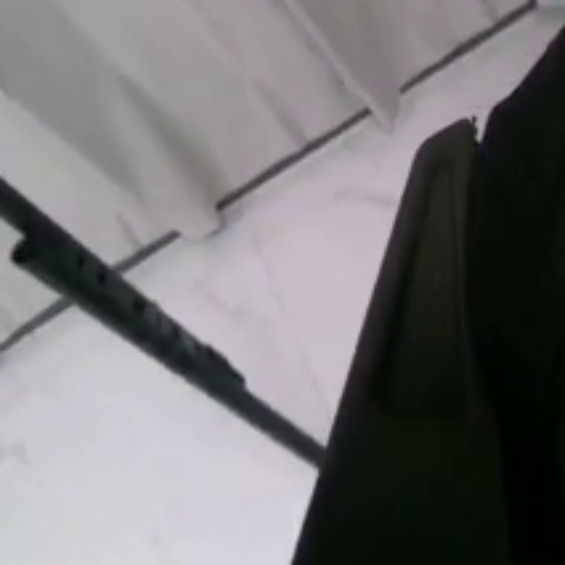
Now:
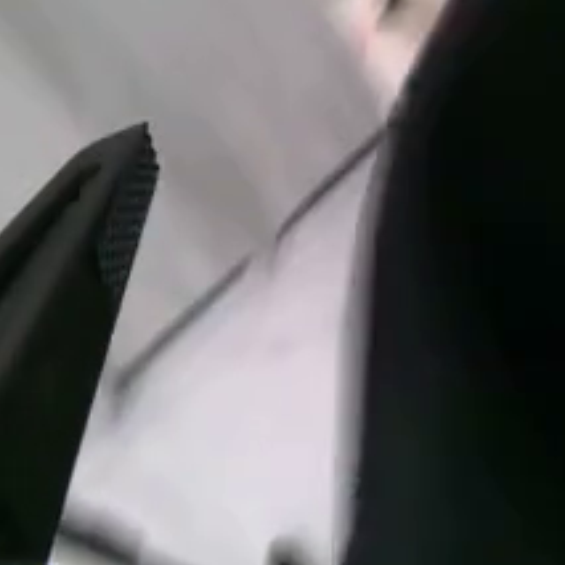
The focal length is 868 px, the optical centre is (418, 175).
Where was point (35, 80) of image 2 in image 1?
out of view
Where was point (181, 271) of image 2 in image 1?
[302, 107]
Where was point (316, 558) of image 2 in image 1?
hidden
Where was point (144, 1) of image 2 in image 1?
out of view
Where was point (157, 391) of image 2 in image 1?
[260, 218]
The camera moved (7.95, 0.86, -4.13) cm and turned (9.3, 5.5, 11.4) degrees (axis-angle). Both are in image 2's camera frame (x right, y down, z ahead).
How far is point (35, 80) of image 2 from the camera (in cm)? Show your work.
Match in image 1: out of view, so can't triangulate
Depth by eye ≈ 126.8 cm
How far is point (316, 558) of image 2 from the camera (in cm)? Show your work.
Match in image 1: hidden, so can't triangulate
Depth by eye ≈ 123.1 cm
